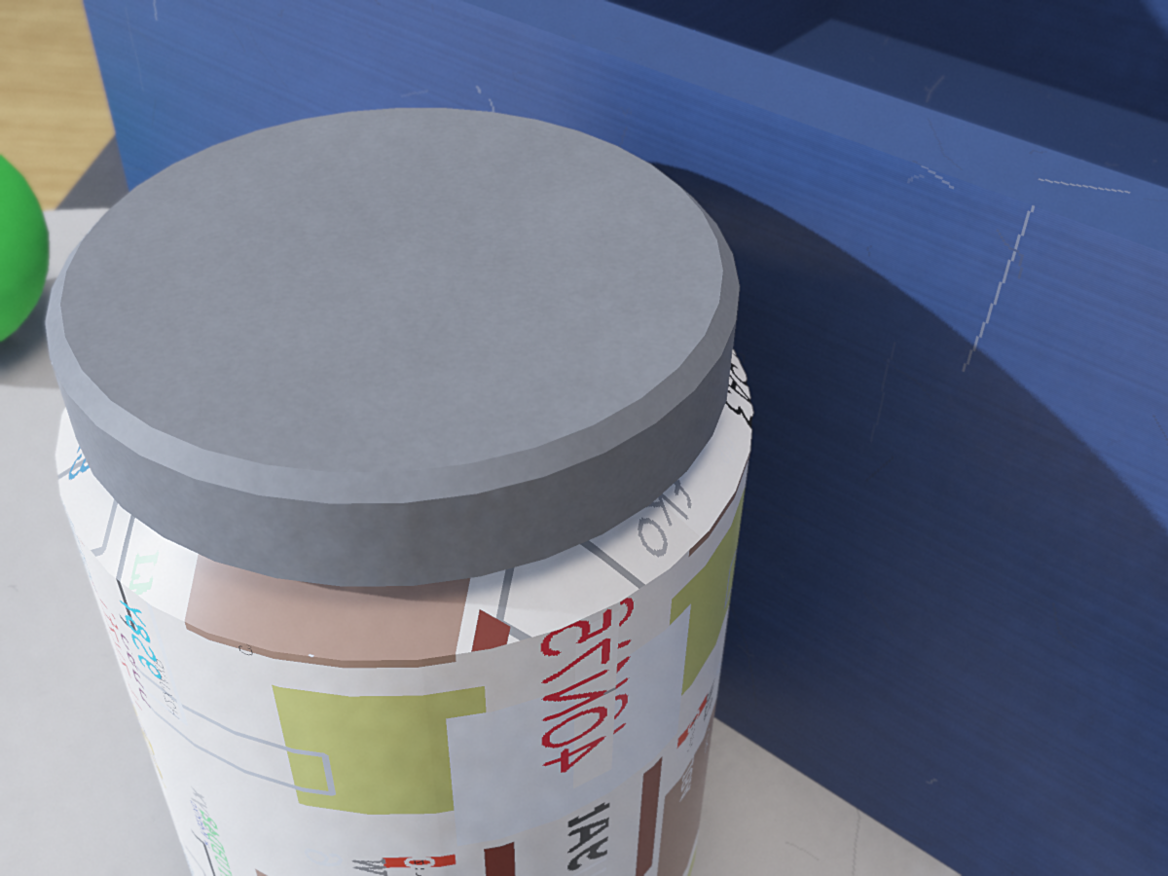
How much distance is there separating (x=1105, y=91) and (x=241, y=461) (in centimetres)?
38.4

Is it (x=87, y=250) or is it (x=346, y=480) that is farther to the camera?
(x=87, y=250)

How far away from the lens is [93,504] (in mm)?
137

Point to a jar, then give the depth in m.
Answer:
(411,493), 0.115 m

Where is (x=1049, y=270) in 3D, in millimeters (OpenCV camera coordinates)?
(53, -19, 145)

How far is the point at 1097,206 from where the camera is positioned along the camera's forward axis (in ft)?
0.467

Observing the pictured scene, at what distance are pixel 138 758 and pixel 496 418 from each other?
14.0 cm

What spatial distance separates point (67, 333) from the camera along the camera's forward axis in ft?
0.428

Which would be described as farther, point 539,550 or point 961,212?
point 961,212

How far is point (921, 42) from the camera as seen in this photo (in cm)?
45.4

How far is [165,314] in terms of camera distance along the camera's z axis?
0.437 ft

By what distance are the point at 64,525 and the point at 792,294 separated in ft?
0.572

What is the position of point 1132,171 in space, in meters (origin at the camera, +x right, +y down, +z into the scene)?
(0.167, -0.081, 0.388)

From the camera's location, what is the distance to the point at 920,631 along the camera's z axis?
0.189 m

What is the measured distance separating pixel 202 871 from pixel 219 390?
8.3cm

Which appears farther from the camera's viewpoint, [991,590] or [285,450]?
[991,590]

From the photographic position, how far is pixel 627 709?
0.144m

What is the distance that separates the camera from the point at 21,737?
230 mm
